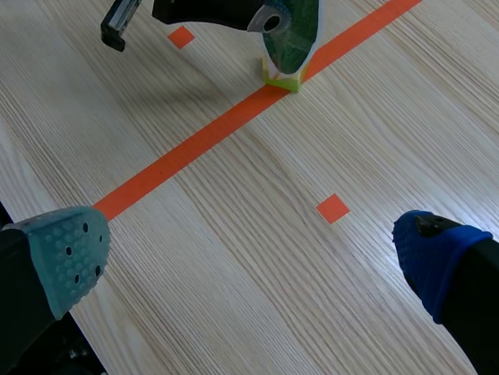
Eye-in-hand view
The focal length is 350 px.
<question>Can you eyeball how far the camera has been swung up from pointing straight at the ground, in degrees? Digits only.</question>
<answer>20</answer>
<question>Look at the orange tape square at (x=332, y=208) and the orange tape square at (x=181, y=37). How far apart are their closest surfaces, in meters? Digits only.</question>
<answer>0.199</answer>
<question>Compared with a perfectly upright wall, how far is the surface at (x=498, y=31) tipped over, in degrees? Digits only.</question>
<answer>90</answer>
